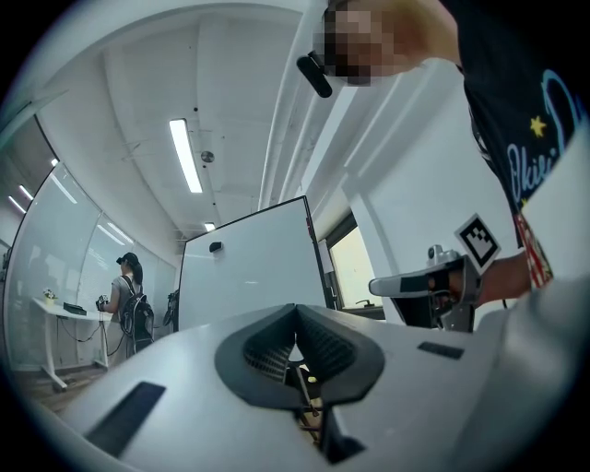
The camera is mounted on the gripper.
Query: Am I right that the spot at [254, 196] is closer to the camera than the spot at [217, 218], or not? True or false?
Result: true
Query: For my depth test, please say which of the spot at [258, 192] and the spot at [385, 122] is the farther object.
Result: spot at [258, 192]
Query: delta depth the spot at [177, 199] vs the spot at [387, 308] (meters)?
Result: 2.00
Query: From where this photo was taken, how far away is the spot at [292, 110] (meters)?
Result: 0.66
